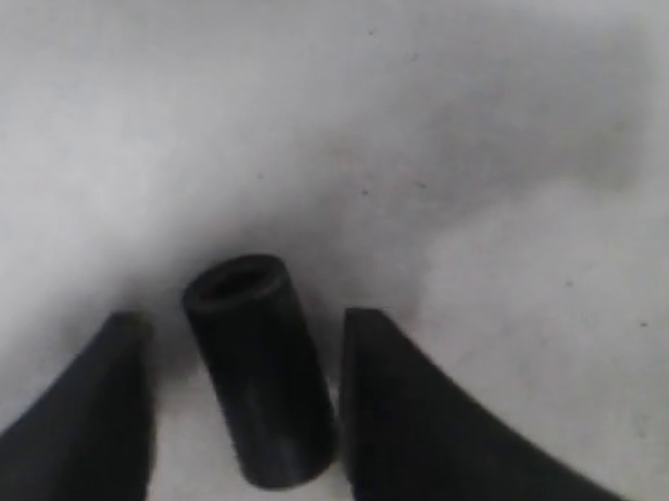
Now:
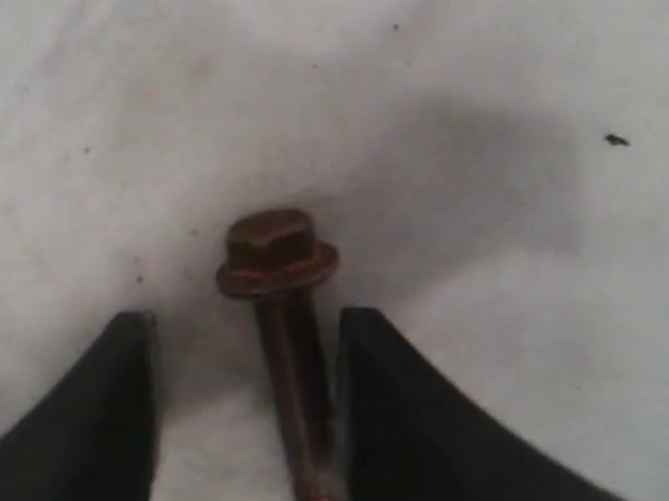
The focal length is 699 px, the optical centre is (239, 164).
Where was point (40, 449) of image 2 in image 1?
on the gripper
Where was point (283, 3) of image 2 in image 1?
out of view
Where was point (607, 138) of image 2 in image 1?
out of view
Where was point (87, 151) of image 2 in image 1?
[637, 326]
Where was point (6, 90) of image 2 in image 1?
[600, 268]
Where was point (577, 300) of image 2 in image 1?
out of view
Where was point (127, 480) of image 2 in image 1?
on the gripper
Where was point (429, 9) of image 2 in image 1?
out of view
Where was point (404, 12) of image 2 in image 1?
out of view
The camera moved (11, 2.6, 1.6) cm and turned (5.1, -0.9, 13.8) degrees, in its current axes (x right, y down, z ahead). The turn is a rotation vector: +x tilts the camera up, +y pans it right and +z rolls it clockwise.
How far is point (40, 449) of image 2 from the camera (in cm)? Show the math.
In image 1: it moves with the camera, so can't triangulate
Estimated depth ≈ 7.6 cm
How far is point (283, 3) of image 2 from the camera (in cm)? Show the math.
In image 1: out of view, so can't triangulate
Estimated depth ≈ 12.0 cm
